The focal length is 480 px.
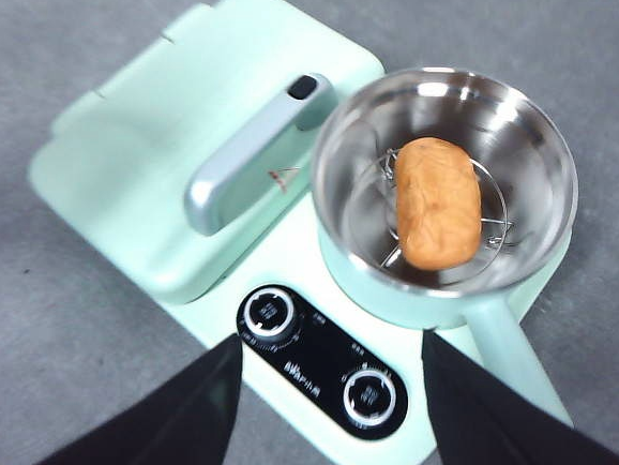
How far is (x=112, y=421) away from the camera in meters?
0.082

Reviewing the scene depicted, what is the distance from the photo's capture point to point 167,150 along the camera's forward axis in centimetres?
36.8

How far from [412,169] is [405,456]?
0.589ft

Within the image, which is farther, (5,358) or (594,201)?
(594,201)

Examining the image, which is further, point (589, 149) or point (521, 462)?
point (589, 149)

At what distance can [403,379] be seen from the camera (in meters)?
0.321

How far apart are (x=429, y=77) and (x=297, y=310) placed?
0.180m

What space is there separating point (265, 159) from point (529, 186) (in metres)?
0.182

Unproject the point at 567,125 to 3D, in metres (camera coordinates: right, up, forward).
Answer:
(0.253, 0.105, 0.466)

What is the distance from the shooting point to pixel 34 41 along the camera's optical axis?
1.813 ft

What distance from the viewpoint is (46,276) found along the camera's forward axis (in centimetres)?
43.1

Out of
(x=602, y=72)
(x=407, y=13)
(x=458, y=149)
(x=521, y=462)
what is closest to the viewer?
(x=521, y=462)

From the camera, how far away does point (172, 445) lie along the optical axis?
0.082m

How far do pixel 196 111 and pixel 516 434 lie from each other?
13.94 inches

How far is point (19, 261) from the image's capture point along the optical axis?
438mm

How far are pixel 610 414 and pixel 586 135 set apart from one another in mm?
257

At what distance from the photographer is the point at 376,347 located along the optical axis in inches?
13.03

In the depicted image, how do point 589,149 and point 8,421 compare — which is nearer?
point 8,421

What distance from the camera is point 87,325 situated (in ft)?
1.344

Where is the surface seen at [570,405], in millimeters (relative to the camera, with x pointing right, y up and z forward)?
(197, -131, 359)

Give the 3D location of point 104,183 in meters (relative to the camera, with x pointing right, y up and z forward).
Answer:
(-0.149, 0.036, 0.360)

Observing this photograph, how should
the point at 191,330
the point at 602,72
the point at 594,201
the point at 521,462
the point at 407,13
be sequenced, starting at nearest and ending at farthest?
the point at 521,462
the point at 191,330
the point at 594,201
the point at 602,72
the point at 407,13

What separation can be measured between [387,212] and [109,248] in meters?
0.194
